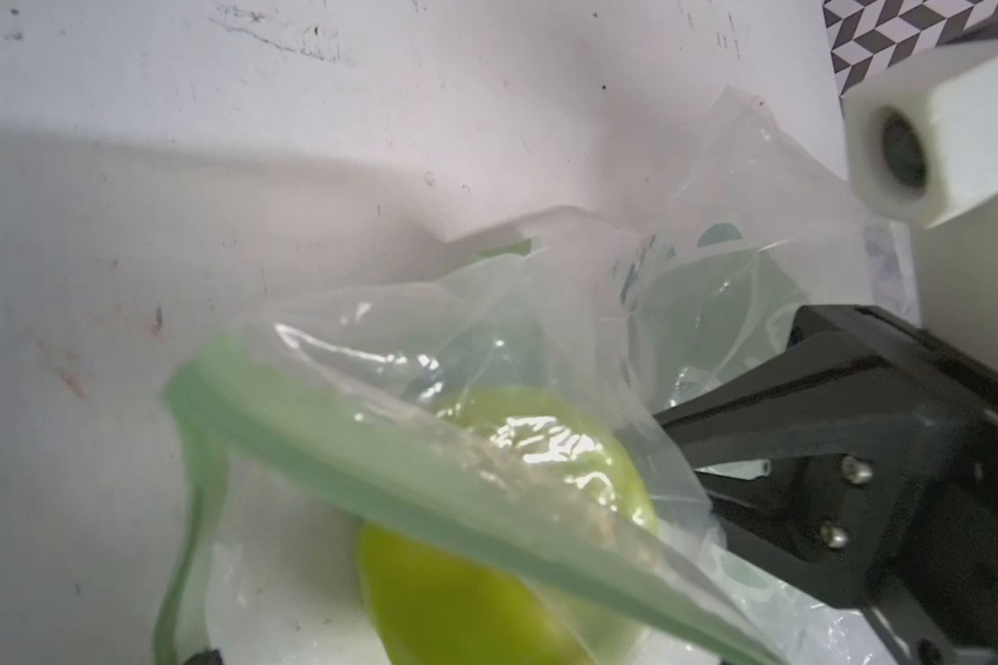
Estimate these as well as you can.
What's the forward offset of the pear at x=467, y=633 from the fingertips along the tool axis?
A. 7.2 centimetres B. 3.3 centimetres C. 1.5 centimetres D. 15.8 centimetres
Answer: C
